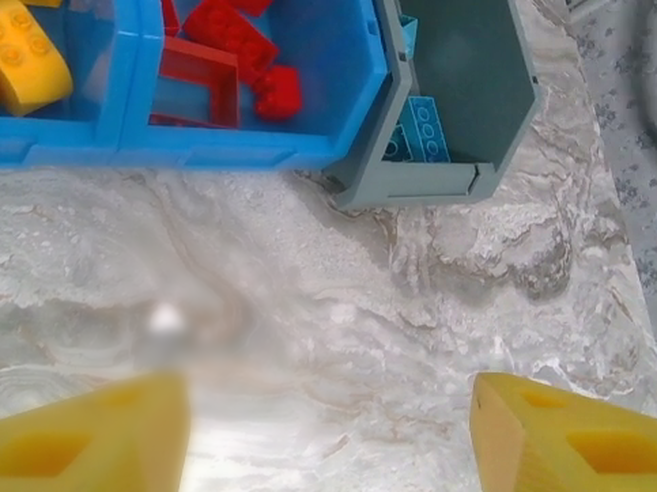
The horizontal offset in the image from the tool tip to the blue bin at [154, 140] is 97 millimeters to the left.
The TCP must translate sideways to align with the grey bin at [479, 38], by 128 millimeters to the right.
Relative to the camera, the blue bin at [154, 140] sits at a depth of 296 millimeters.
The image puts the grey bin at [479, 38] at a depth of 454 millimeters.
